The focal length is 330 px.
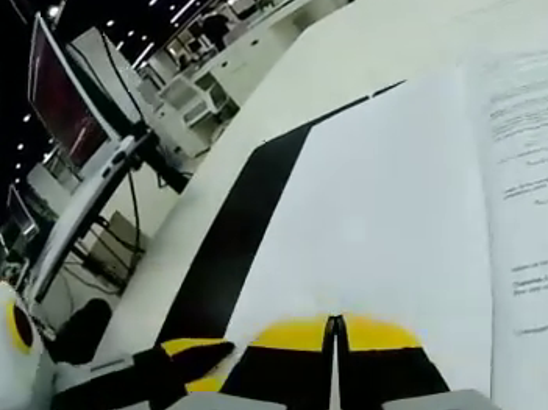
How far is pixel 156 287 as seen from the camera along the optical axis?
1.237 ft

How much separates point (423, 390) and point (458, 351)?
6.5 cm

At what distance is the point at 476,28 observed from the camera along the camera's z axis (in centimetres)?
27.8

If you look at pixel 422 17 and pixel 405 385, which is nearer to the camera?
pixel 405 385

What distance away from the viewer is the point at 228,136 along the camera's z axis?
0.614m

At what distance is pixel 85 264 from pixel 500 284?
1.835 meters

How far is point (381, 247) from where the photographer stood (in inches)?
7.10

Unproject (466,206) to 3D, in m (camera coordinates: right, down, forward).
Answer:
(0.100, 0.002, 0.152)

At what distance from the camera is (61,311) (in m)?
1.361

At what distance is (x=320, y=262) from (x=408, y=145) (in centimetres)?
10.6

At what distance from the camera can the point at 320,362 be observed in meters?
0.080

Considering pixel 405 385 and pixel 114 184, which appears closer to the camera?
pixel 405 385

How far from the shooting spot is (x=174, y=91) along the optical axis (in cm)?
314.0

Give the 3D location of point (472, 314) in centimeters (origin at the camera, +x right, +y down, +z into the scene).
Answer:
(8.0, 4.8, 11.5)

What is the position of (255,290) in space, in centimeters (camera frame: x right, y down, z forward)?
(-1.5, 6.4, 24.1)

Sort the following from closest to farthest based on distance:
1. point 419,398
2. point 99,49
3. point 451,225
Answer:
point 419,398, point 451,225, point 99,49

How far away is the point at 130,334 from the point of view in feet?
1.137

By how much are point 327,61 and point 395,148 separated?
373mm

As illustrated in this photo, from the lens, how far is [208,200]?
1.477 feet

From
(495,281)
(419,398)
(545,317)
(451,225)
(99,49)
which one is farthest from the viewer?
(99,49)

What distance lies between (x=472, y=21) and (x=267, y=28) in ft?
7.838

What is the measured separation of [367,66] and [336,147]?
179 mm

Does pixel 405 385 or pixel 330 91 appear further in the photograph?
pixel 330 91
